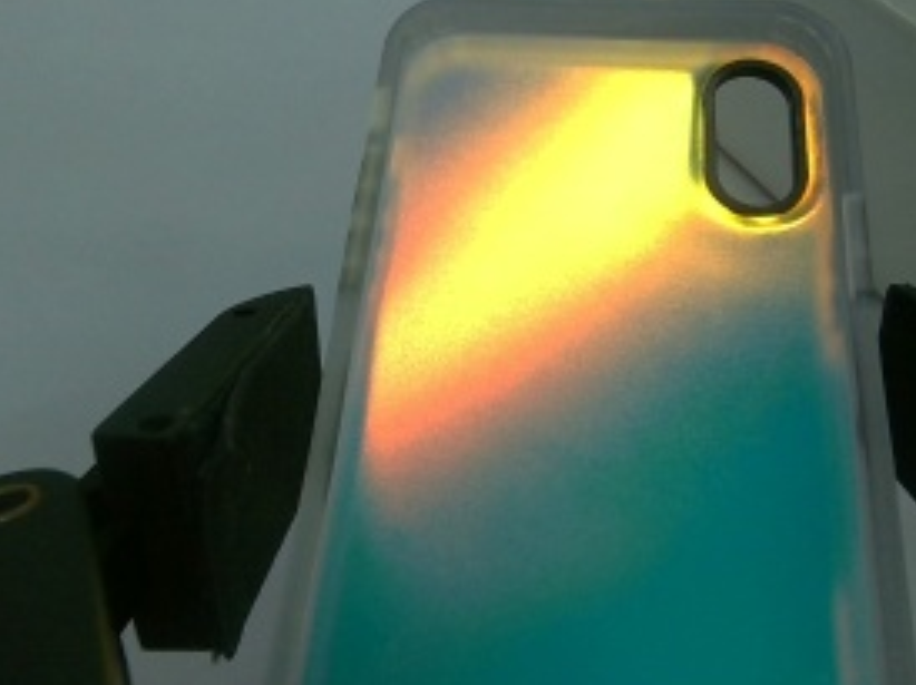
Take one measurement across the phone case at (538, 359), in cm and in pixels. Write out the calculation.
Actual span ≈ 6.2 cm
Opposite edges: (329, 359), (857, 359)
Span in the image = 857 − 329 = 528 px
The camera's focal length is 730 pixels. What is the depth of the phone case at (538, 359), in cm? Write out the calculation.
Distance from the camera = focal length × actual span ÷ span in the image = 730 × 6.2 ÷ 528 = 8.6 cm
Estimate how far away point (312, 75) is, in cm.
28.8
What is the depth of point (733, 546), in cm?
7.9
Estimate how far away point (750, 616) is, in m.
0.076
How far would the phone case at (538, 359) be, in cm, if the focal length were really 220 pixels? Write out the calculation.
Distance from the camera = focal length × actual span ÷ span in the image = 220 × 6.2 ÷ 528 = 2.6 cm
